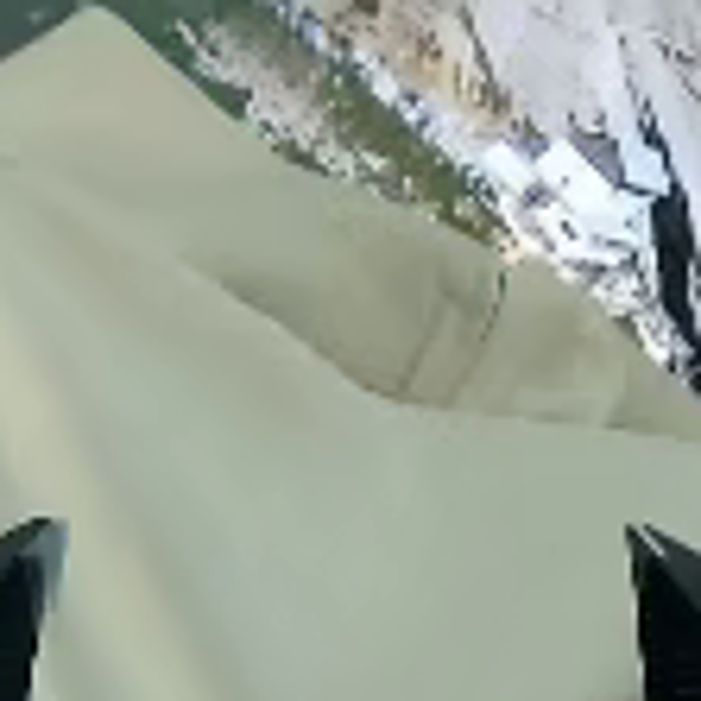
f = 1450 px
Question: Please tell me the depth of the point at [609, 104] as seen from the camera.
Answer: 586mm

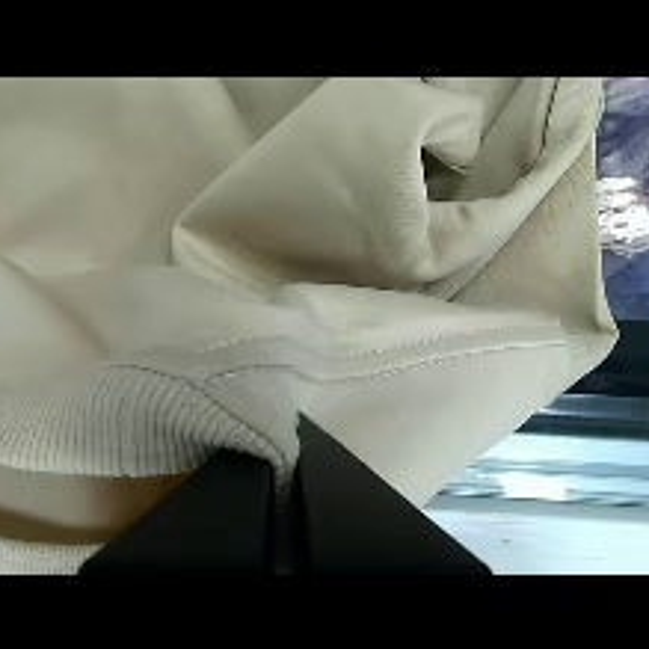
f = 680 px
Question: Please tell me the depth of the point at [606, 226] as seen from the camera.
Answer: 328mm

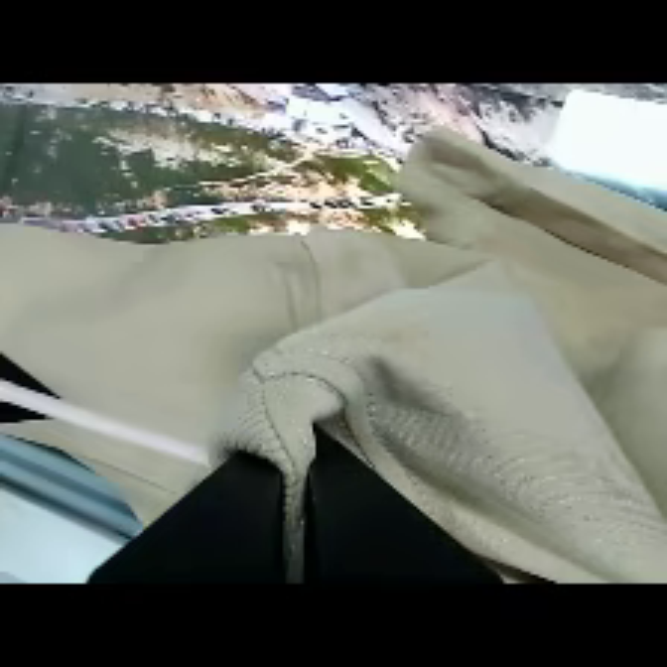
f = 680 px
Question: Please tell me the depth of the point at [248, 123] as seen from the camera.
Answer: 527mm

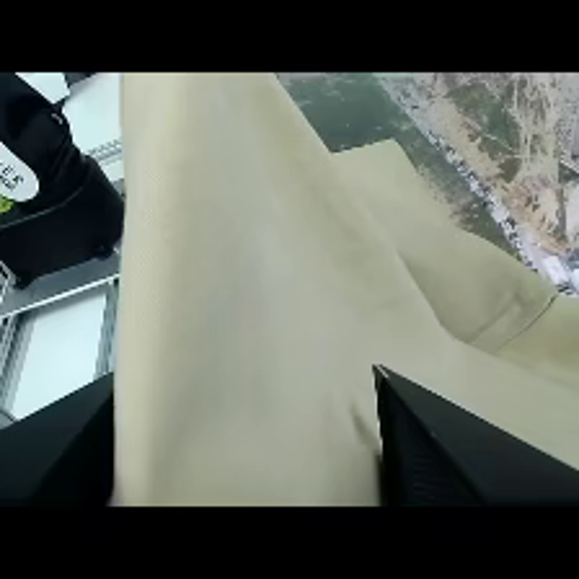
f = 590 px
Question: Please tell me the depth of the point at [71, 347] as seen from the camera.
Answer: 591mm

